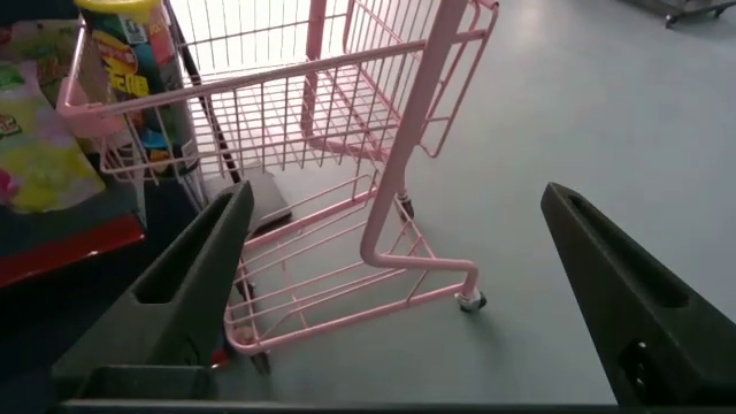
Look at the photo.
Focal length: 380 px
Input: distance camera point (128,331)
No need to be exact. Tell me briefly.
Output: 7 cm, roughly.
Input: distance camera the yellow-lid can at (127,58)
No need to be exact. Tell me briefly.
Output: 35 cm, roughly.
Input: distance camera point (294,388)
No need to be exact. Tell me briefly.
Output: 93 cm, roughly.
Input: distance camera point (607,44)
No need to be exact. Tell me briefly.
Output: 203 cm, roughly.
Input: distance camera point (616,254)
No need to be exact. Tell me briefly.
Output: 9 cm, roughly.
